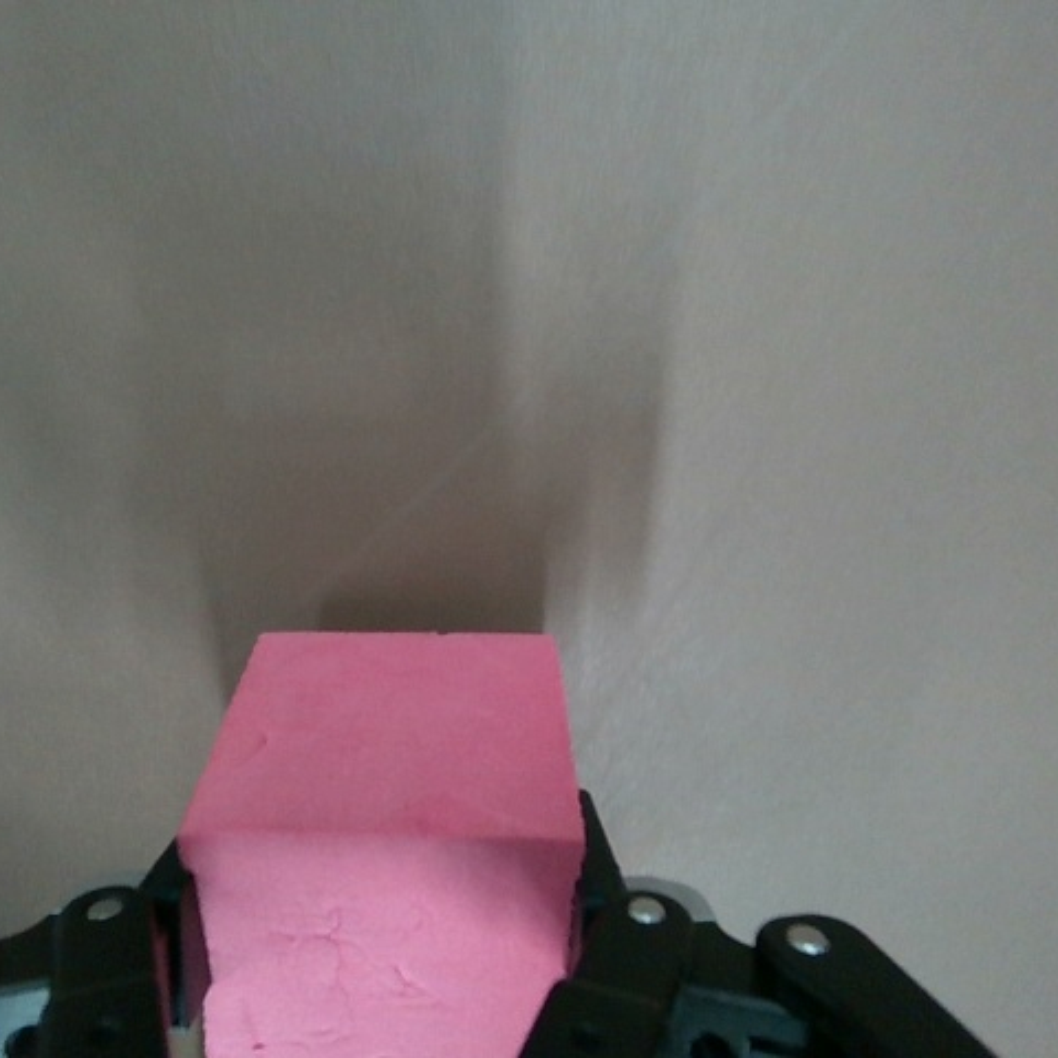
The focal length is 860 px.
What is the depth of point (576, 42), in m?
0.152
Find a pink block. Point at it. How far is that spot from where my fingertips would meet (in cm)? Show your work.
Where the fingertips would meet: pixel (398, 861), depth ≈ 16.4 cm
Pink block: pixel (384, 825), depth ≈ 12.1 cm
Forward = object depth − fingertip depth = 12.1 − 16.4 = -4.3 cm
Right of the fingertips ≈ 0.1 cm
Down from the fingertips ≈ -2.1 cm
Straight-line distance = √(forward² + right² + down²) = √((-4.3)² + 0.1² + (-2.1)²) = 4.8 cm
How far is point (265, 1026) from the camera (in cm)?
13.4
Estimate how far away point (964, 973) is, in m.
0.204
